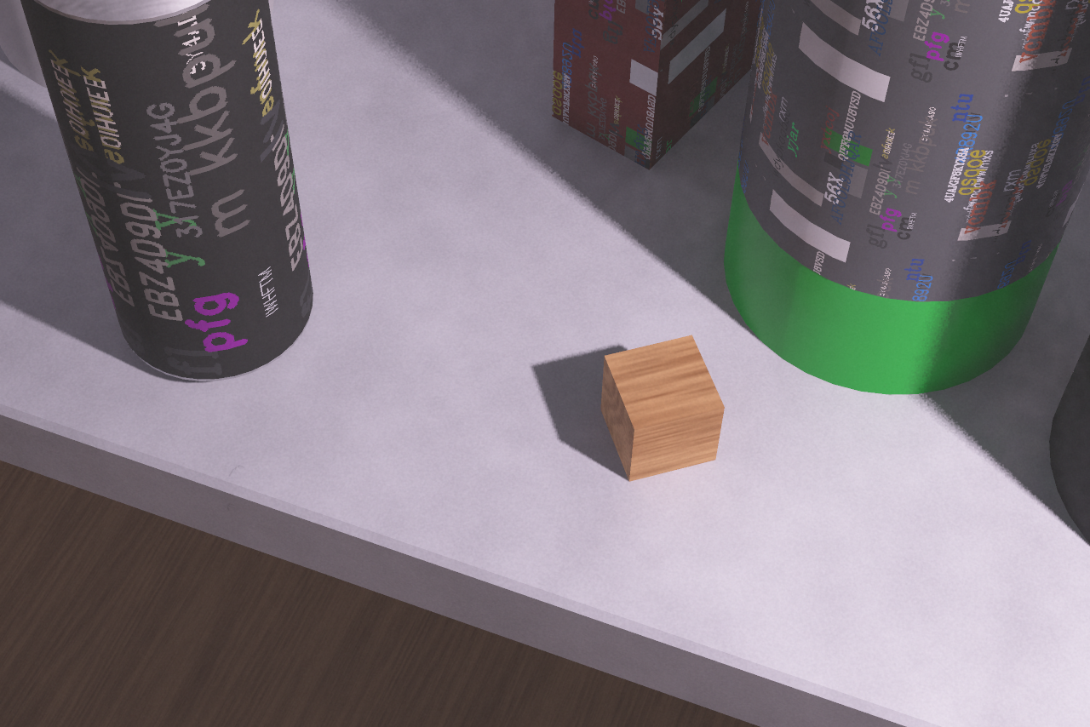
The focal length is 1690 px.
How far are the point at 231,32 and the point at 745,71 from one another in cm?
20.8

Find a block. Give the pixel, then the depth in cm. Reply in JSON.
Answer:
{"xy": [661, 408], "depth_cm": 42.2}

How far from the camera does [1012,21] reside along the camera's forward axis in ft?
1.14

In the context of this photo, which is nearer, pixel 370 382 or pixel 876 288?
pixel 876 288

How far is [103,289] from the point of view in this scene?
0.47 meters

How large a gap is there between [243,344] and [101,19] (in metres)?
0.11

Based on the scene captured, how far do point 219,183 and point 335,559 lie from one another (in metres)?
0.11

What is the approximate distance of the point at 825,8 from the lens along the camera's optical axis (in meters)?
0.37

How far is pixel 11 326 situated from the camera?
46.4cm

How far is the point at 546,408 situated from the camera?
1.477 feet

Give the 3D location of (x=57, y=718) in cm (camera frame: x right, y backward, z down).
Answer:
(-31.3, -108.3, 22.8)

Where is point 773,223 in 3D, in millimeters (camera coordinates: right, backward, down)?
(58, -430, -36)

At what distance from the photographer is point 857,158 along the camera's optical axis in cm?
39.1

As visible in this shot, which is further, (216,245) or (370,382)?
(370,382)

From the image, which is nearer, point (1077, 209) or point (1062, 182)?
point (1062, 182)

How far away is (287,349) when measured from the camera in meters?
0.46

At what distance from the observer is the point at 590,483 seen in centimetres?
43.6

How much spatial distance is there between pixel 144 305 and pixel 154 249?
0.03 meters
